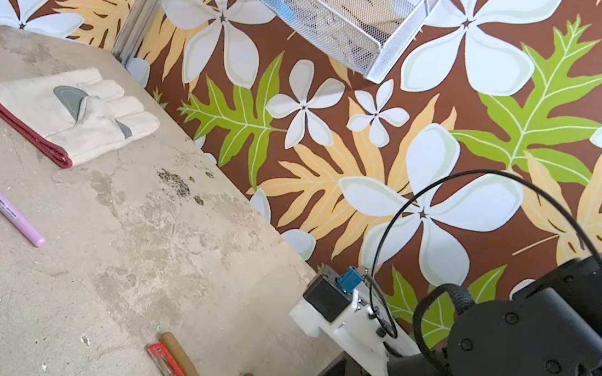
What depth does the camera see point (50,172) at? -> 36.7 centimeters.
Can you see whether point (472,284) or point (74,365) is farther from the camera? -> Point (472,284).
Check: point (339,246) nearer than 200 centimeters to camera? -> Yes.
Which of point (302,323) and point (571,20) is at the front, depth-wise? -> Point (302,323).
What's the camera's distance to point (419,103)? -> 65.0 centimeters.
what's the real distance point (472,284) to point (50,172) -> 65.5 centimeters.
